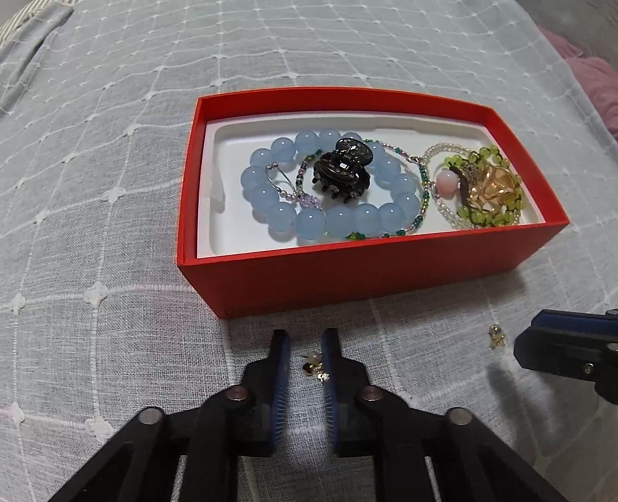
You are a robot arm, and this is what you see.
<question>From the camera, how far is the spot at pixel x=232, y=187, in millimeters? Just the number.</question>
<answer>107</answer>
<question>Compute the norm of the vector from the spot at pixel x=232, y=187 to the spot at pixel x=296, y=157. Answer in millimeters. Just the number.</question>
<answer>31</answer>
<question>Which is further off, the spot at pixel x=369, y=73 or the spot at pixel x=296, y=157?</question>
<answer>spot at pixel x=369, y=73</answer>
